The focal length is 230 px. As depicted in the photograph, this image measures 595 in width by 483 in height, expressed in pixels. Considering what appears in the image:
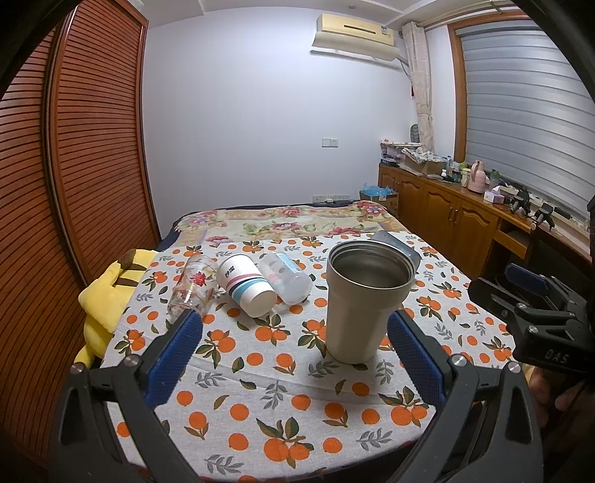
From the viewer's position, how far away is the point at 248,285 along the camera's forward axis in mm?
308

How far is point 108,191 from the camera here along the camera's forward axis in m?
0.72

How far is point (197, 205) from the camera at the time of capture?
217.3 centimetres

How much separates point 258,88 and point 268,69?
23.3 centimetres

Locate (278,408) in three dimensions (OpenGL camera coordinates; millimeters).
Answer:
(-18, -173, -199)

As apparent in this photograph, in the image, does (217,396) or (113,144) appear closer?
(217,396)

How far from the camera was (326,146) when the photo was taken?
2.16 metres

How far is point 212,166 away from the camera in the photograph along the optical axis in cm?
203.2

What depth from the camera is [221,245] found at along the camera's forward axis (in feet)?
1.70

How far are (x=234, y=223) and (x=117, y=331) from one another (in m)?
1.09

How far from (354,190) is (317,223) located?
1.30m

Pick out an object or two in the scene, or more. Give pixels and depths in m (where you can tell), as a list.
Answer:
- cluttered wooden sideboard (456,208): 1.330 m
- flowered glass (191,285)
- yellow plush toy (106,297): 0.420 m
- orange-print tablecloth (282,374): 0.239 m
- white striped cup (247,284): 0.311 m
- wooden wardrobe (74,167)

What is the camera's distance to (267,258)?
378 millimetres

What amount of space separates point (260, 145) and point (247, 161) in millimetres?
204

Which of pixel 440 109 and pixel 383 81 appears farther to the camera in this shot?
pixel 383 81

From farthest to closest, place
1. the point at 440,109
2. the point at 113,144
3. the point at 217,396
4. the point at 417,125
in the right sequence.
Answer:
the point at 417,125, the point at 440,109, the point at 113,144, the point at 217,396

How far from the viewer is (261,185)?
7.310ft

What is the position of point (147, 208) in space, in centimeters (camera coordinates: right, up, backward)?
(-87.1, 22.2, -112.9)
